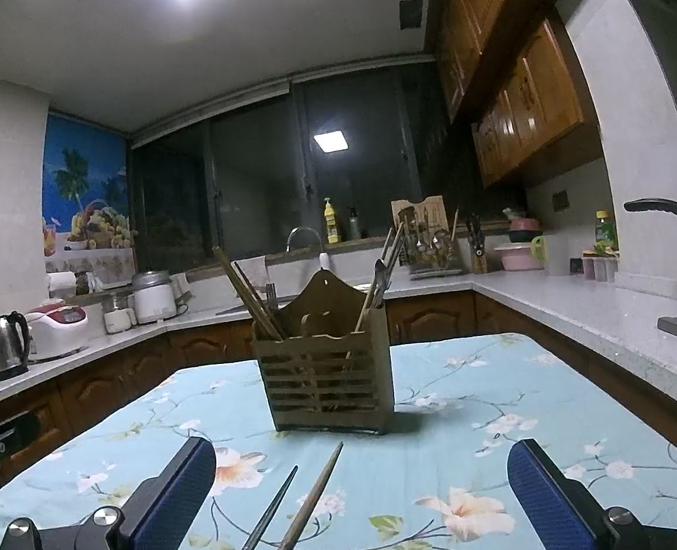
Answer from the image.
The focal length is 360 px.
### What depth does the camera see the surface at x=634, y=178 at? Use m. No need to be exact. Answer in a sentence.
The depth is 0.63 m.

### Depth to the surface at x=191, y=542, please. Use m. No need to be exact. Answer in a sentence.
The surface at x=191, y=542 sits about 0.21 m away.

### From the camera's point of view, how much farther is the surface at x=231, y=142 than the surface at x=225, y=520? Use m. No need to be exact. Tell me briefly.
2.10 m, approximately.

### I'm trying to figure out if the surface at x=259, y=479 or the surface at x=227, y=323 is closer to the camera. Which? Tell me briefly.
The surface at x=259, y=479.

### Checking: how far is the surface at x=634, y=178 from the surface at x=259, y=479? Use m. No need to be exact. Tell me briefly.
Estimated: 0.96 m.

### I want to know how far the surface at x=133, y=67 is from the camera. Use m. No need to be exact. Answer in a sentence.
The depth is 1.64 m.

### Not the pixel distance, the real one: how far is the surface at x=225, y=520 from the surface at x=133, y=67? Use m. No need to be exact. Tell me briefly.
Roughly 2.34 m.

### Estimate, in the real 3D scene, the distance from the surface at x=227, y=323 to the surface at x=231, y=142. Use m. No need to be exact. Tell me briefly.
Around 1.41 m, point to point.

